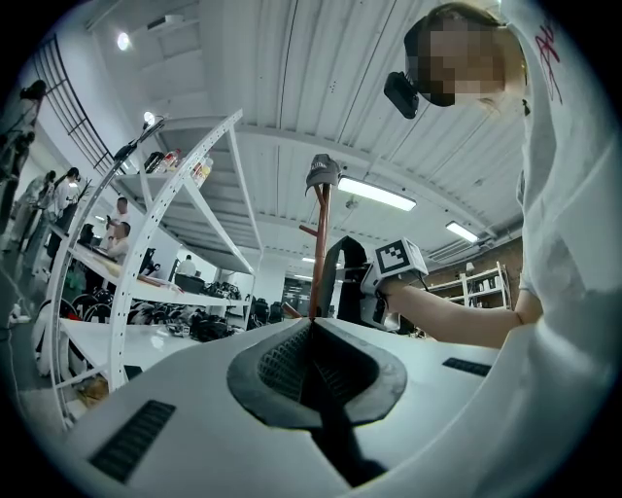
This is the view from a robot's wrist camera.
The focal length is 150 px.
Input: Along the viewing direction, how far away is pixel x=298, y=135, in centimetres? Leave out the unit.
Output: 147.7
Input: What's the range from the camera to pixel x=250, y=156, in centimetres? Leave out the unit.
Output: 186.3
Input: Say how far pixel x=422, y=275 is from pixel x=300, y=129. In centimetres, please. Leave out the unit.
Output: 194.6
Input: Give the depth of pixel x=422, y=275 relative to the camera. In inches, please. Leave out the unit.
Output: 8.7
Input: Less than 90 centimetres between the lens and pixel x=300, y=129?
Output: no
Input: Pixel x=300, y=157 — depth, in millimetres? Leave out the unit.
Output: 1840
